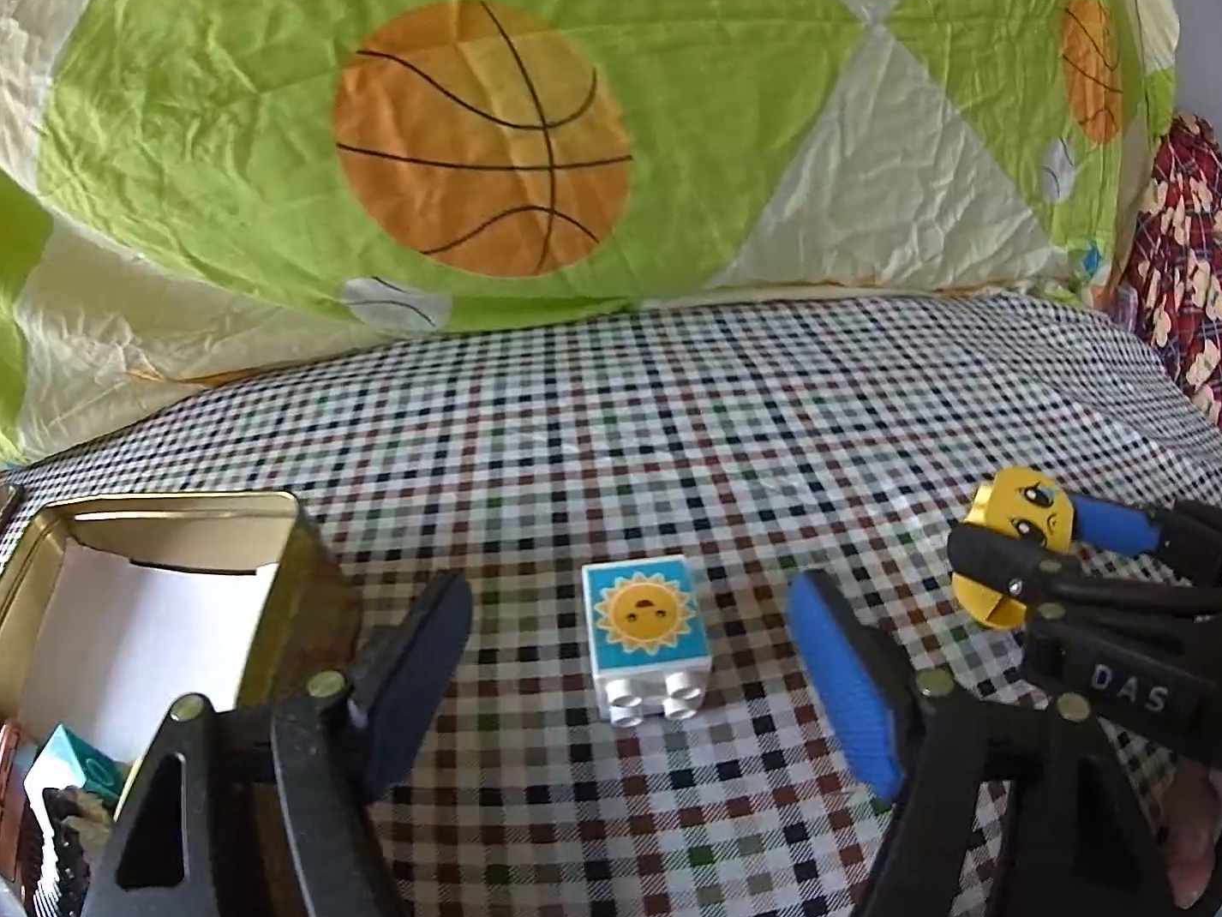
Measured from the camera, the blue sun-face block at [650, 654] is 12.8 cm away.
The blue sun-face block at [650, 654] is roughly 3.1 cm across.
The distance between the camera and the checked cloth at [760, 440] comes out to 24.3 cm.
